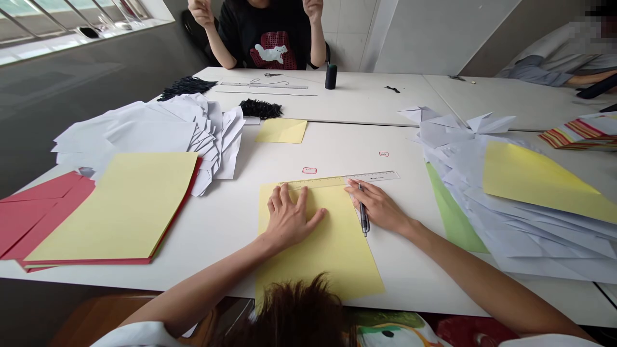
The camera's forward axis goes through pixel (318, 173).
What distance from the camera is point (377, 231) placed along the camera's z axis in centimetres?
31.7

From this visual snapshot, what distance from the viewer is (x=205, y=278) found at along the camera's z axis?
226 millimetres

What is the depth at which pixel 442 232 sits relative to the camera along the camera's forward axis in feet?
1.046

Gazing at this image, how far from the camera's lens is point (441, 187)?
383 millimetres

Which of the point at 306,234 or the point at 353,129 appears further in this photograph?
the point at 353,129

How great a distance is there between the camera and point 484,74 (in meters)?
1.505

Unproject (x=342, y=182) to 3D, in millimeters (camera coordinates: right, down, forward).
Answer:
(62, 30, 388)

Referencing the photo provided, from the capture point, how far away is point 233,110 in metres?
0.452

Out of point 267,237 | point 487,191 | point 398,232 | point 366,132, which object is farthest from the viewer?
point 366,132

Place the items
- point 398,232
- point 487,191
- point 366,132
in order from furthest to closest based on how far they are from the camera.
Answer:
1. point 366,132
2. point 487,191
3. point 398,232

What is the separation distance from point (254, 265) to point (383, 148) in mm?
484

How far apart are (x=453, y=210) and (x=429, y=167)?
0.153 m

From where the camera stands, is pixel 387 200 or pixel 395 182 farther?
pixel 395 182

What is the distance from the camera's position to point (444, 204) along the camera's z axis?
358 mm

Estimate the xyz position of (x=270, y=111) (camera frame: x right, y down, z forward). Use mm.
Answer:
(-170, -295, 544)

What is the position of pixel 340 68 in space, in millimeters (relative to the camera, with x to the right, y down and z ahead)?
(214, -1302, 1426)

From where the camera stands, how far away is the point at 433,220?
1.096ft

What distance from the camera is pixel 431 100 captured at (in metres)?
0.627

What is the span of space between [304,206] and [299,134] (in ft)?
1.044

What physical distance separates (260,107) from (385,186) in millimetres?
546

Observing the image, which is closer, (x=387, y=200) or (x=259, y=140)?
(x=387, y=200)

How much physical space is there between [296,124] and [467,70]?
2109mm

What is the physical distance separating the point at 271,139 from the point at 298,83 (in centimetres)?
49.2
